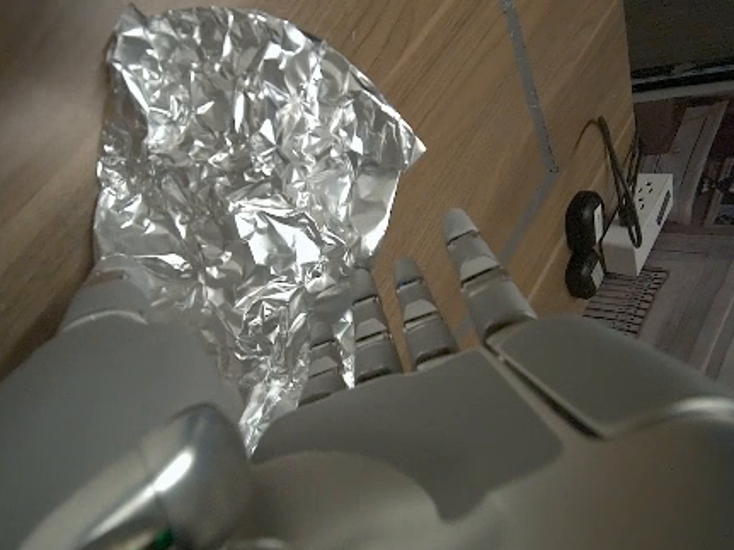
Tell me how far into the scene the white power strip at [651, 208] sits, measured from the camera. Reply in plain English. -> Roughly 0.633 metres from the viewpoint.
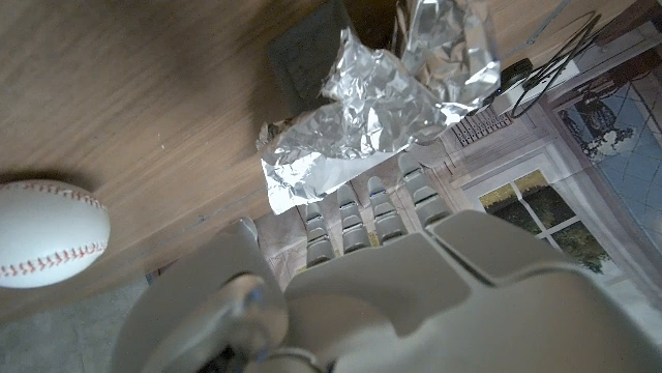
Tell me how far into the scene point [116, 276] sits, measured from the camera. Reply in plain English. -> Roughly 0.627 metres from the viewpoint.
